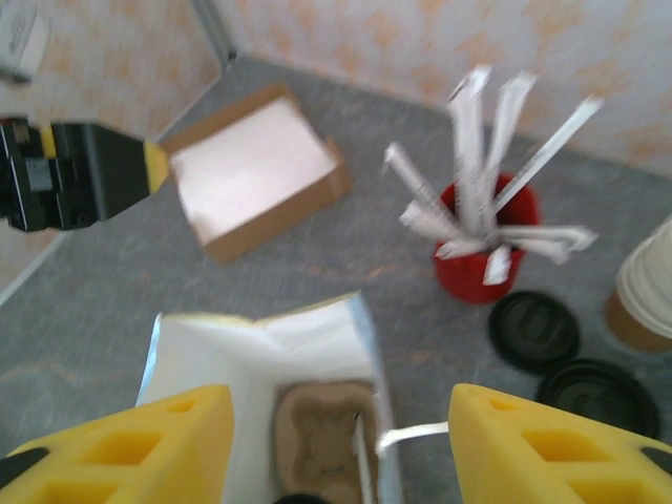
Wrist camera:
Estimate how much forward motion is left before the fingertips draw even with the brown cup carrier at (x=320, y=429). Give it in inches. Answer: 8.6in
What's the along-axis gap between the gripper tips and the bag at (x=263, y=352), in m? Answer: 0.140m
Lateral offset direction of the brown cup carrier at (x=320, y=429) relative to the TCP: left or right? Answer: left
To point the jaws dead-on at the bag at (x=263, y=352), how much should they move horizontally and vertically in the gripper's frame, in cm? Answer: left 5.0cm and down 10.3cm
